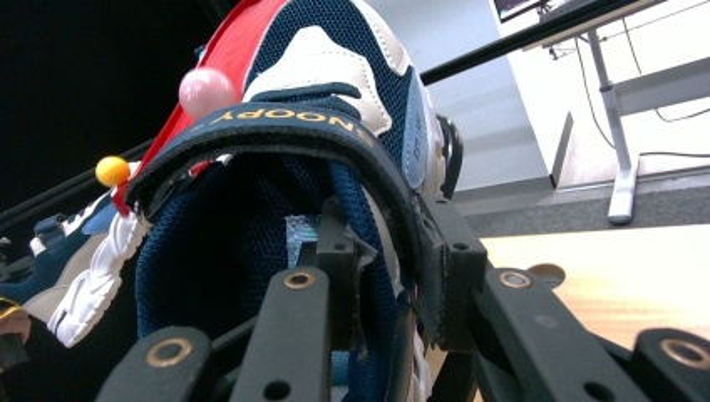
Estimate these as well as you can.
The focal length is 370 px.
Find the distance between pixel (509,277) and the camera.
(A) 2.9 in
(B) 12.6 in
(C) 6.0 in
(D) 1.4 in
A
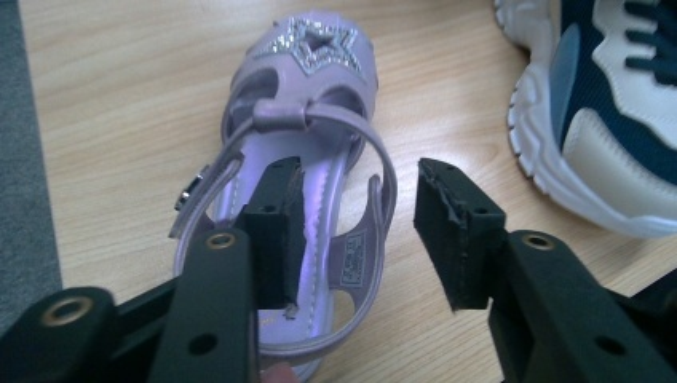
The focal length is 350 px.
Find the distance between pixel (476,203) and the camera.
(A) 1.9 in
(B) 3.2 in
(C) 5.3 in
B
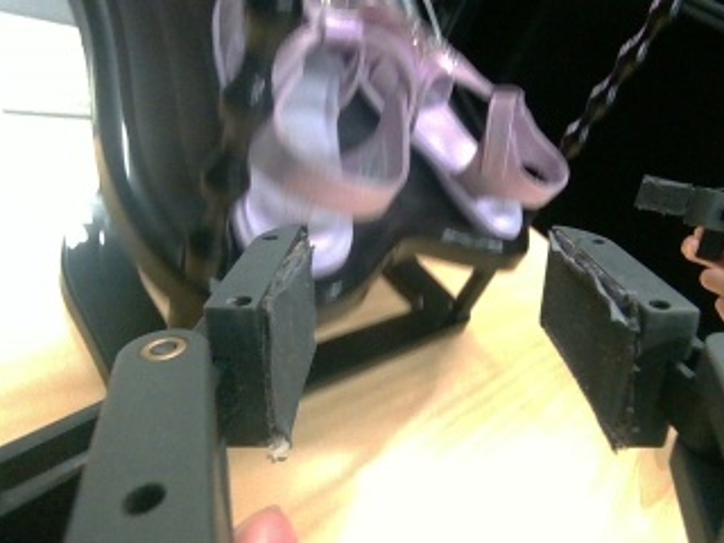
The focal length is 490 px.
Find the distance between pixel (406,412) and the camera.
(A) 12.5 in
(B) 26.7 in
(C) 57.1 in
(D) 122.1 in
A
